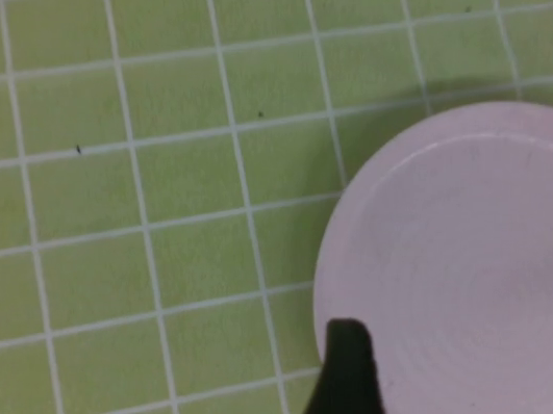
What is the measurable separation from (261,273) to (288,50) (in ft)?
0.40

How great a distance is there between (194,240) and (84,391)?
90 mm

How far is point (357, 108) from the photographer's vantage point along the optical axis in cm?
34.4

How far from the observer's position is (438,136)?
1.096 feet

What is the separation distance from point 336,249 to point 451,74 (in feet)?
0.40

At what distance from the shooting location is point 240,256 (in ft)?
1.07

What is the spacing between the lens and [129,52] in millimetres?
333

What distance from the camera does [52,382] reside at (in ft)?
1.01

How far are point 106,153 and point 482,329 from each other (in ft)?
0.71

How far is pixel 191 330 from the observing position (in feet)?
1.04

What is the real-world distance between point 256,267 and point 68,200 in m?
0.10

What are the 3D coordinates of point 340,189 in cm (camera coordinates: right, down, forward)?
(3.4, -0.9, 33.7)

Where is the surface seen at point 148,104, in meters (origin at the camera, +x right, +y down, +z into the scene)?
(-0.067, -0.054, 0.329)

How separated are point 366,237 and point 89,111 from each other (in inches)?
6.21

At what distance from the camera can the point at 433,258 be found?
333 millimetres

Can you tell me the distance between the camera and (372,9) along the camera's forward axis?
35.2cm

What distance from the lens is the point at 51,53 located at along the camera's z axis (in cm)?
32.8

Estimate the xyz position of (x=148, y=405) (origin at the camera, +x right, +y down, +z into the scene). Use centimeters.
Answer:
(-6.3, 9.8, 31.2)
